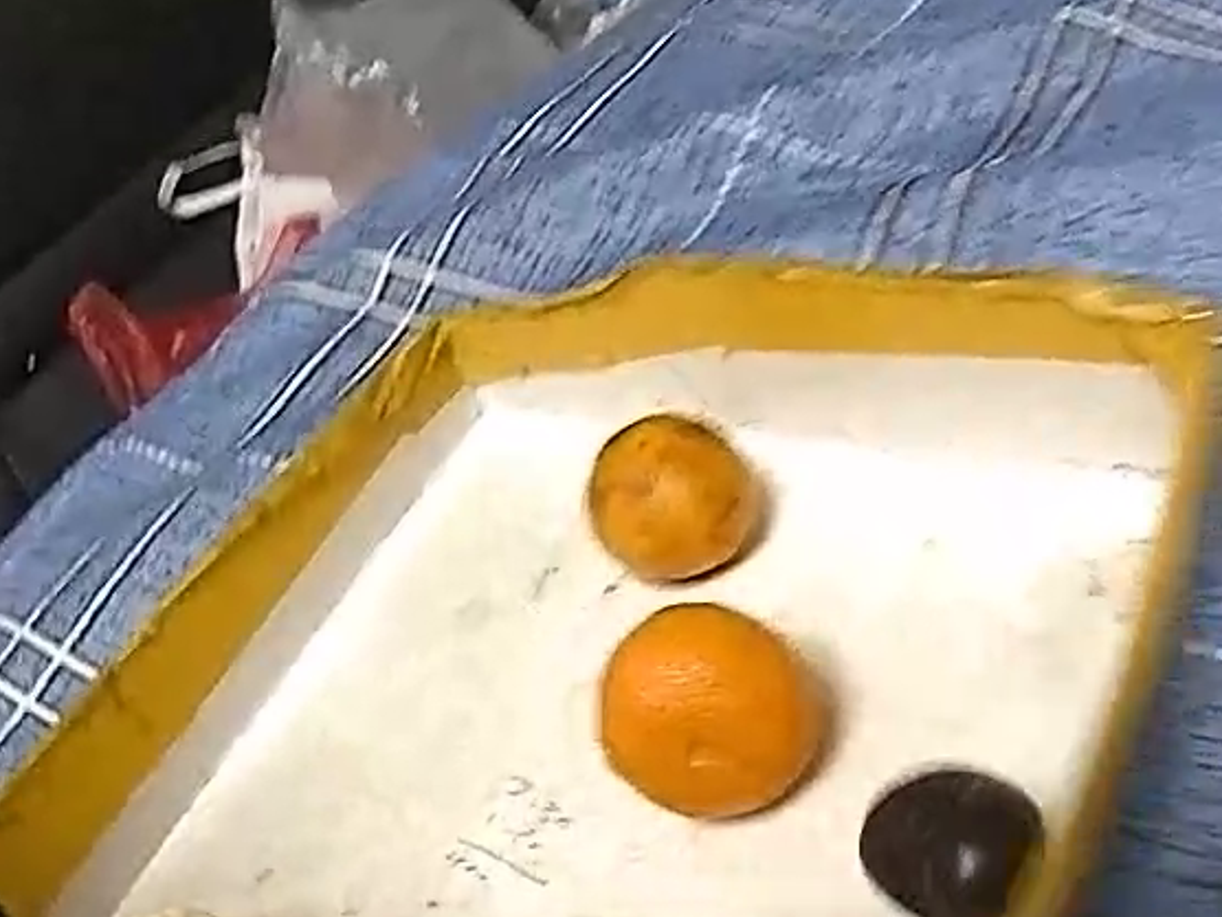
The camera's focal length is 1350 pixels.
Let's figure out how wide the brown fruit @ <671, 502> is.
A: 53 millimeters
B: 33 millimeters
B
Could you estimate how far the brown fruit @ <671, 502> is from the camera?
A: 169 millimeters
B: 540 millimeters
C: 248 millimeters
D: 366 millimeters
C
